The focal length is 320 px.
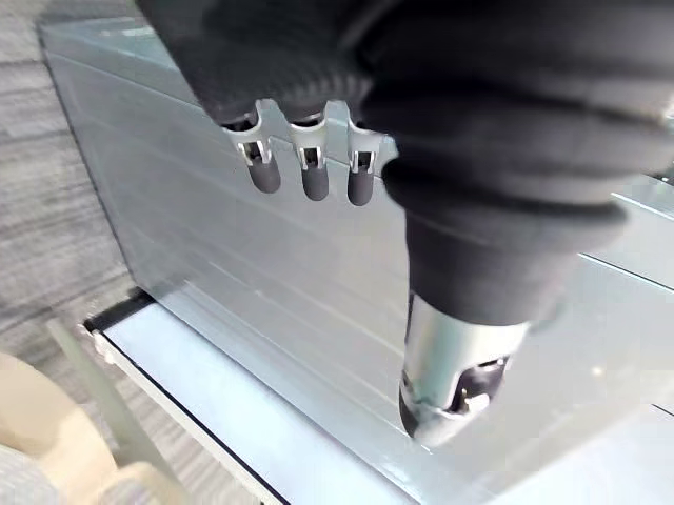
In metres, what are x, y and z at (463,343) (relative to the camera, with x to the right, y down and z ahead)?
(0.023, 0.016, 0.060)

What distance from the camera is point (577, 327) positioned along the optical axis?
0.193m

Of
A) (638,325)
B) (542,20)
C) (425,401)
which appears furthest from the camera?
(638,325)

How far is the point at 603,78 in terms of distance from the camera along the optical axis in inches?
1.56

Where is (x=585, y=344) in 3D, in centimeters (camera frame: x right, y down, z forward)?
(15.0, 5.3, 19.6)

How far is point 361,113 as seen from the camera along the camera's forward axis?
62 millimetres

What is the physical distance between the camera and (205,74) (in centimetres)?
6.8

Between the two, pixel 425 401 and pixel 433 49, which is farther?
pixel 425 401

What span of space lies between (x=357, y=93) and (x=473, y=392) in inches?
2.57

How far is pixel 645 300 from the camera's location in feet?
0.550

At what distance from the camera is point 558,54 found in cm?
3.8

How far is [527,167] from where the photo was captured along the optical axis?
4.4 cm

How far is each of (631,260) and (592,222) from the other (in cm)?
15.9

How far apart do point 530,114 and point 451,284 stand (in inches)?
1.09

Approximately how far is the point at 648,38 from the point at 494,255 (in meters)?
0.031

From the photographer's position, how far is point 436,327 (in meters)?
0.062

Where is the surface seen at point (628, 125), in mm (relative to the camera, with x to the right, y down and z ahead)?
(39, -19, 43)

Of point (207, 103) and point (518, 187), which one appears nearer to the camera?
point (518, 187)

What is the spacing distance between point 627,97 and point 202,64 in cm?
7.3

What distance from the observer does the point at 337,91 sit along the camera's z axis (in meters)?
0.062

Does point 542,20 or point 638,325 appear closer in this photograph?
point 542,20

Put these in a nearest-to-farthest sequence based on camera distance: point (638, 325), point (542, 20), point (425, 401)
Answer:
point (542, 20), point (425, 401), point (638, 325)

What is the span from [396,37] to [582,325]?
0.693ft
